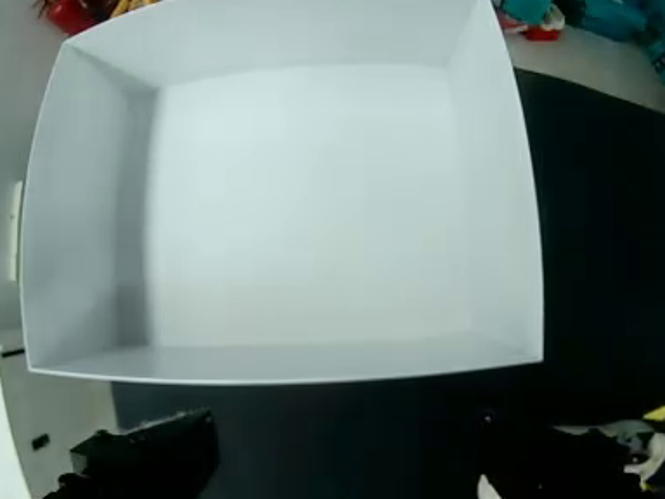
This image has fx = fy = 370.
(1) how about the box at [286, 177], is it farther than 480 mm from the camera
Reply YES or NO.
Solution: NO
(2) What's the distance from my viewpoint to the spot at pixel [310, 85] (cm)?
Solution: 36.0 cm
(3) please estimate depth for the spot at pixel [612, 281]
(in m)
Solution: 0.335 m
